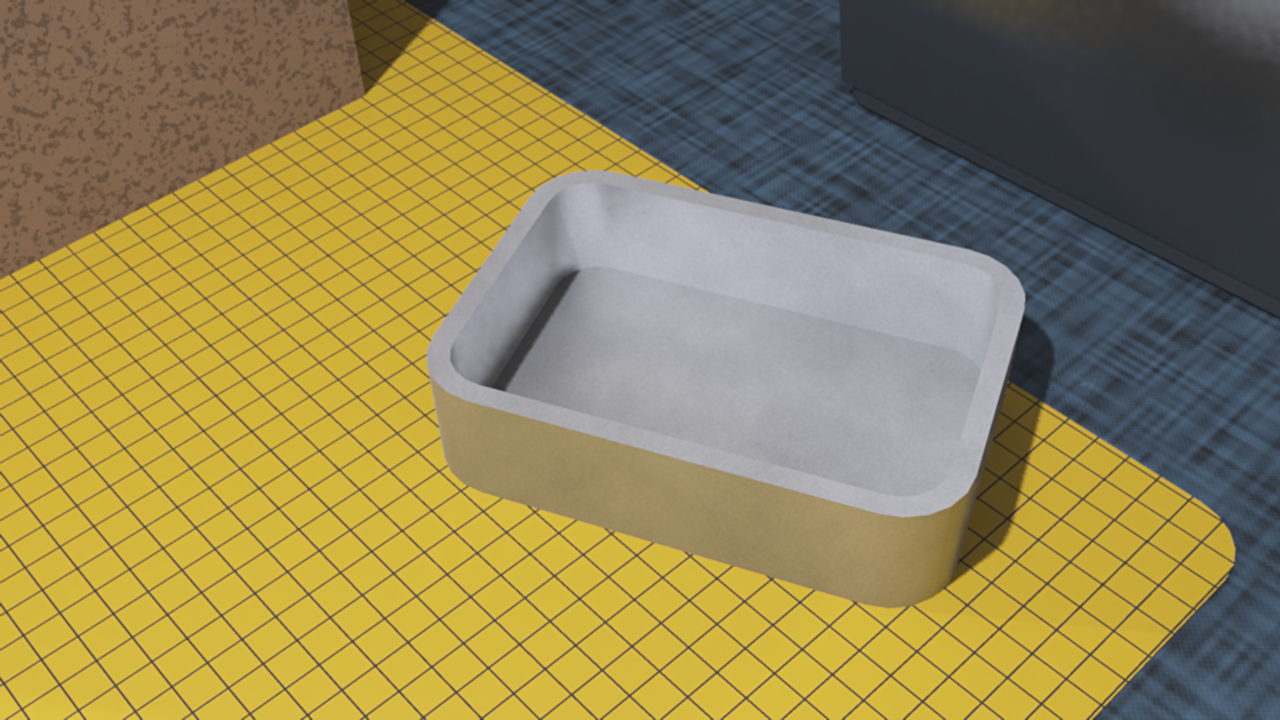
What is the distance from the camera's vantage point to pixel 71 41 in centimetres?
40.2

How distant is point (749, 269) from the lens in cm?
39.6

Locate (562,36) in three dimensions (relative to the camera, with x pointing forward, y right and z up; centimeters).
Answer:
(51.3, -2.8, 11.7)

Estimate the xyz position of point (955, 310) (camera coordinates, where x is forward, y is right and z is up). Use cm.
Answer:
(37.9, 8.4, 1.3)

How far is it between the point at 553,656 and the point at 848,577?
2.78 inches

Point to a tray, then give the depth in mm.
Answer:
(734, 374), 384 mm

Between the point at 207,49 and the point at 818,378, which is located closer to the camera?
the point at 818,378

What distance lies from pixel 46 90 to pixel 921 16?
25.6 cm

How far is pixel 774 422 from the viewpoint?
37.1cm

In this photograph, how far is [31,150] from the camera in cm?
41.0

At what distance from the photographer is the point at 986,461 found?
1.191 ft

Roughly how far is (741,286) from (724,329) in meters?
0.01

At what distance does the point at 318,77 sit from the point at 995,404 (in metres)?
0.26

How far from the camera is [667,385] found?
38.2cm

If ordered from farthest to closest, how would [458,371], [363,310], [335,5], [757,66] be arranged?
[757,66], [335,5], [363,310], [458,371]

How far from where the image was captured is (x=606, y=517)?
1.142 feet

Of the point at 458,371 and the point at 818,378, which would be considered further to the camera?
the point at 818,378

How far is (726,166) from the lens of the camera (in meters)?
0.46
